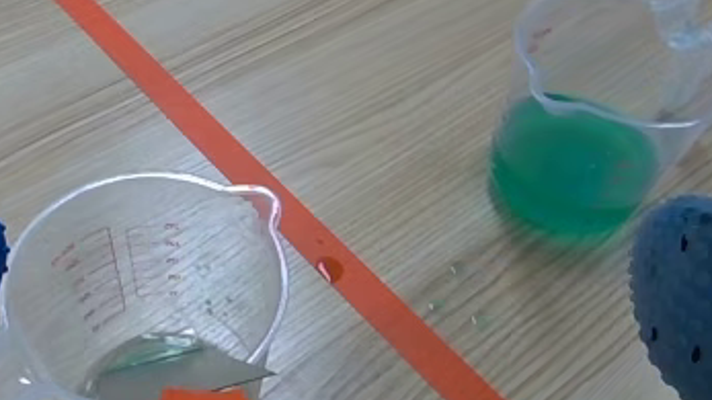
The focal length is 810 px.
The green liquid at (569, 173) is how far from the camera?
I'd estimate 35.2 centimeters.

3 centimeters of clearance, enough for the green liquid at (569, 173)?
no

